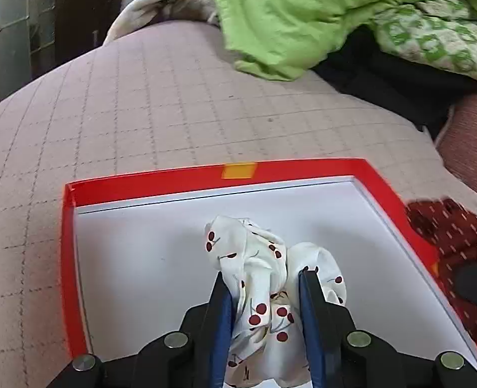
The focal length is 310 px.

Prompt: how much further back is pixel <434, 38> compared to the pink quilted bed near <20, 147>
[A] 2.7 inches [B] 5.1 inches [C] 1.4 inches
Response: [B] 5.1 inches

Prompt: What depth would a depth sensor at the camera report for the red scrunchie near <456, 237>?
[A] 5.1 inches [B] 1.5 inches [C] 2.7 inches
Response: [A] 5.1 inches

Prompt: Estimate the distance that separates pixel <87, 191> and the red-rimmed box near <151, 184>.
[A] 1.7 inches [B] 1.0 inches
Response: [A] 1.7 inches

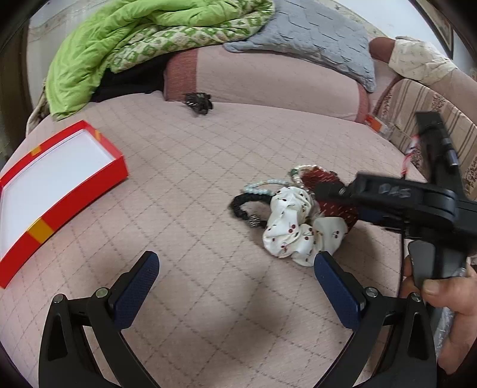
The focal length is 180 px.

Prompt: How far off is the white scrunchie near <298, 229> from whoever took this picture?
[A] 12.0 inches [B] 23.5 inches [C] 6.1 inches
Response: [C] 6.1 inches

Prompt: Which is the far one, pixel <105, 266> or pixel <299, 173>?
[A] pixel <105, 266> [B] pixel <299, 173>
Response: [B] pixel <299, 173>

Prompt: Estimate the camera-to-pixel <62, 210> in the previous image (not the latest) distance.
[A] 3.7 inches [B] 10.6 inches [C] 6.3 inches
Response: [C] 6.3 inches

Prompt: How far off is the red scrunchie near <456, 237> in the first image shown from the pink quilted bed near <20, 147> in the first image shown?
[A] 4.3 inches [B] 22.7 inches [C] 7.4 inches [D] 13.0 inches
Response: [D] 13.0 inches

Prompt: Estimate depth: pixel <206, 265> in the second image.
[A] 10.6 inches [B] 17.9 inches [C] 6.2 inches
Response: [C] 6.2 inches

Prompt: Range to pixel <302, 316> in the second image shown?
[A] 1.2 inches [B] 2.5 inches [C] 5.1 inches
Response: [C] 5.1 inches

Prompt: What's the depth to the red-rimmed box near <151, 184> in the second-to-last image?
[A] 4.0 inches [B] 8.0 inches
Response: [B] 8.0 inches

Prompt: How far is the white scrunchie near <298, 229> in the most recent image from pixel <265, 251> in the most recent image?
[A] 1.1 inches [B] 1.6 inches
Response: [B] 1.6 inches

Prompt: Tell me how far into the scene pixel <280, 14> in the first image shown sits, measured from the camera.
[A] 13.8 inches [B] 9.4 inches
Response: [A] 13.8 inches

